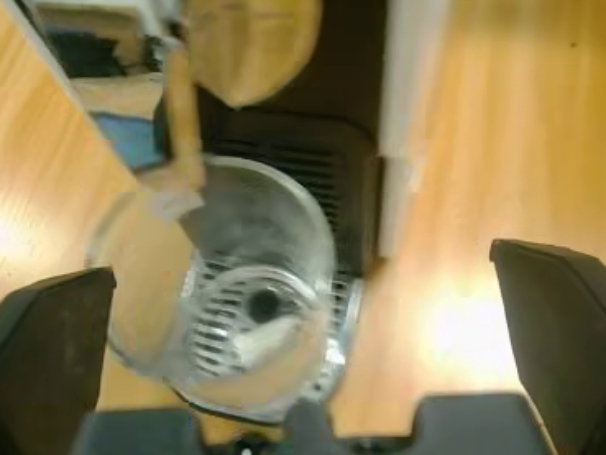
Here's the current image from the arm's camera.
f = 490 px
[request] Quick one: depth of the surface at (367, 329)? Answer in metres.
[reply] 0.235
[request] Who's closer to the camera, the surface at (573, 2) or the surface at (391, 178)?
[reply] surface at (391, 178)
[request] Estimate the distance between the camera and the surface at (247, 22). Answer in metres.
[reply] 0.105
